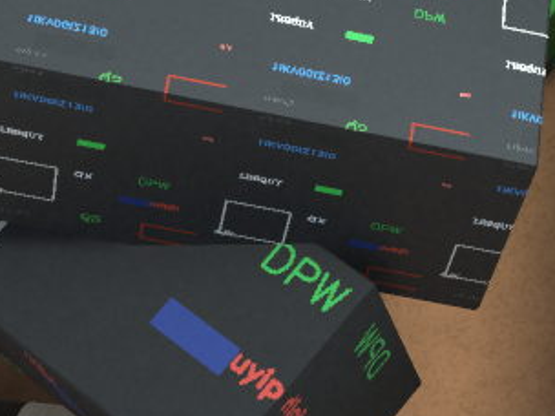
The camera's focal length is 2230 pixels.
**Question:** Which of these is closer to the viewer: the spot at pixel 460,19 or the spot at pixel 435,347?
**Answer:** spot at pixel 460,19

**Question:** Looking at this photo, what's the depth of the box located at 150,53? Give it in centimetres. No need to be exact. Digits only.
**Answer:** 56

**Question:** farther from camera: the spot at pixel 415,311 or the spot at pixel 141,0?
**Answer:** spot at pixel 415,311

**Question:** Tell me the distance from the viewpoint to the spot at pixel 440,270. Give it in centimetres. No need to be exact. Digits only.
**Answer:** 60

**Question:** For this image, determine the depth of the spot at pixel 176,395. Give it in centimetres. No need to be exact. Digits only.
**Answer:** 59

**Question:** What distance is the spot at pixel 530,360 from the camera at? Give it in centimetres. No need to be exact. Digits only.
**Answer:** 78

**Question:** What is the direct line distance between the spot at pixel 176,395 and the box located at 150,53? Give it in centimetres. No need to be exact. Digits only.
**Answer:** 9

